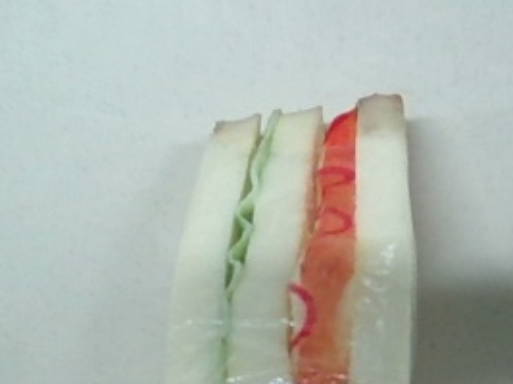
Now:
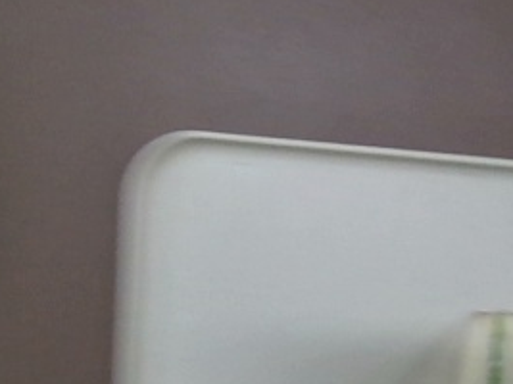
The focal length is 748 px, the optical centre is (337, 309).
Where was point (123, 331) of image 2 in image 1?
out of view
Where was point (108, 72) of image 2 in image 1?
out of view
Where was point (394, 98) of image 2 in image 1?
out of view
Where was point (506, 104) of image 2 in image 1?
out of view
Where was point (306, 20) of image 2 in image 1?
out of view
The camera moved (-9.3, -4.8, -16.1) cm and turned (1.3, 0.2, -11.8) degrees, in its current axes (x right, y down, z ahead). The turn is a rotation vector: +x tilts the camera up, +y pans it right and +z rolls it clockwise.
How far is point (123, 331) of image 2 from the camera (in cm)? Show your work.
Same point in image 1: out of view, so can't triangulate
Estimated depth: about 38.4 cm
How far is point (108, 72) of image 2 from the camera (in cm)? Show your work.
Same point in image 1: out of view, so can't triangulate
Estimated depth: about 36.5 cm
